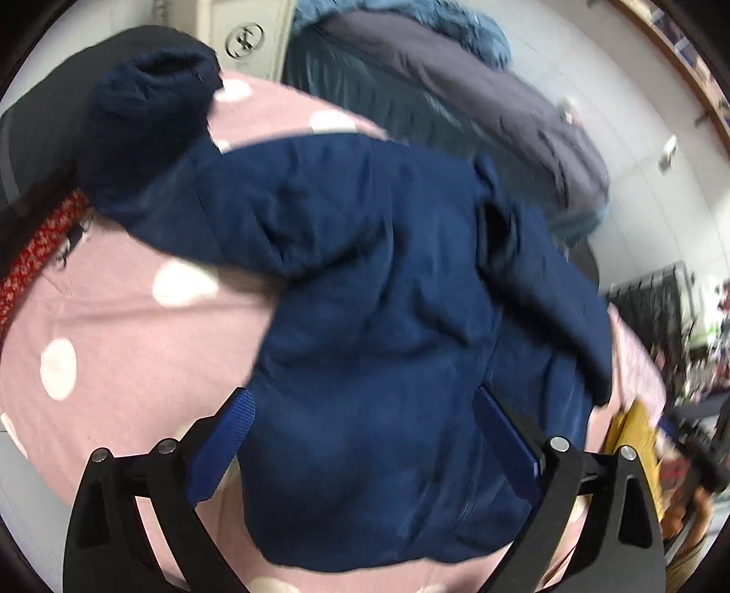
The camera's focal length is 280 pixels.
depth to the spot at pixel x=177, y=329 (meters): 0.211
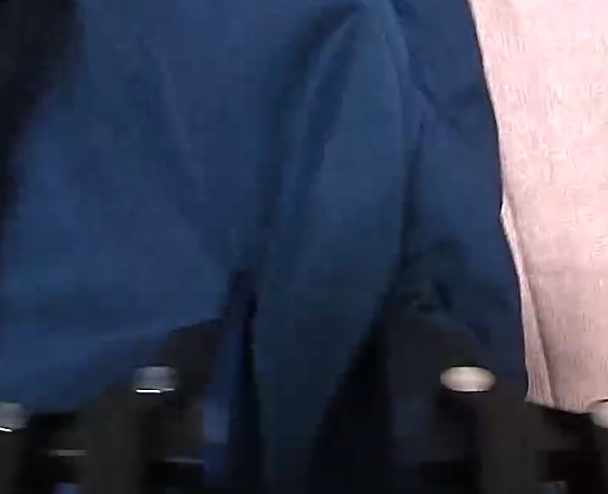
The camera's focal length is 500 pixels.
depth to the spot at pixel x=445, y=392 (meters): 0.077
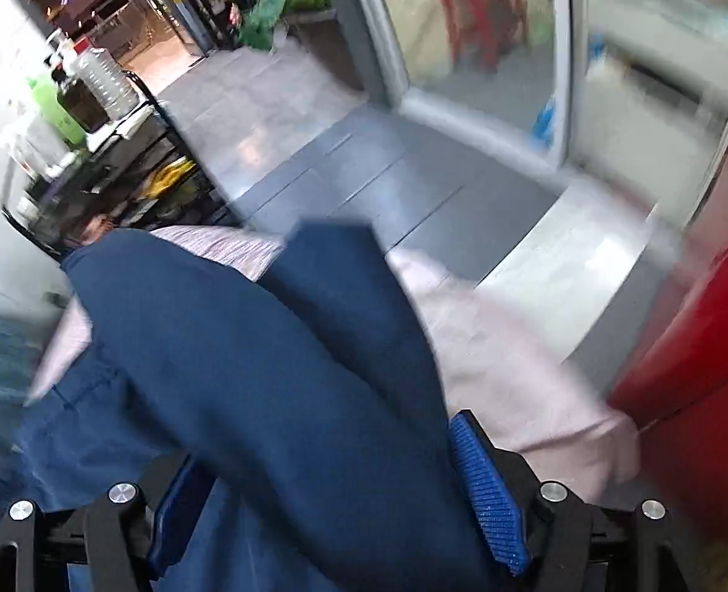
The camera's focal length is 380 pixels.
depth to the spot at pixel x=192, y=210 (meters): 0.779
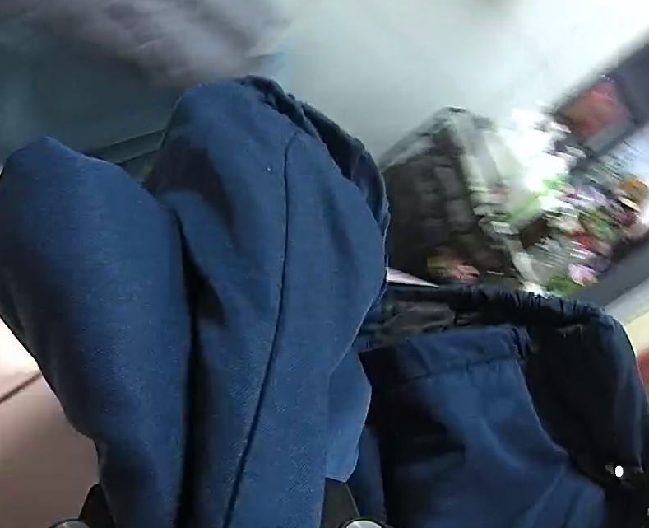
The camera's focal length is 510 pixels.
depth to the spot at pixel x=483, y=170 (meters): 1.226
